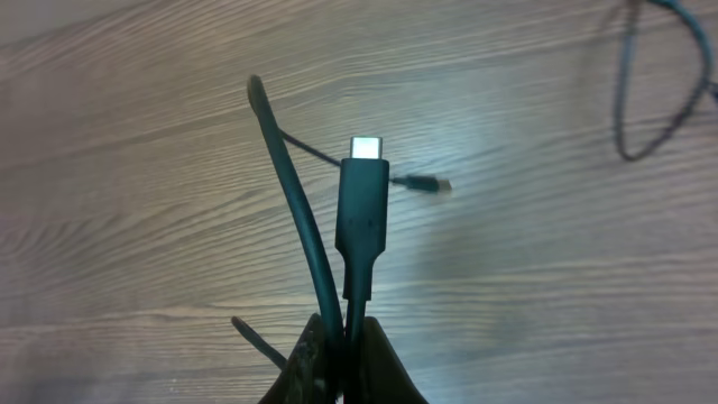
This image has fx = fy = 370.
> distance from camera to the point at 240,140?
A) 412 mm
B) 846 mm
A
> Work out whether the point at 647,385 or the point at 182,104 is the more distant one.
A) the point at 182,104
B) the point at 647,385
A
> Need to know if the point at 365,239 is further from the camera than the point at 260,141.
A) Yes
B) No
B
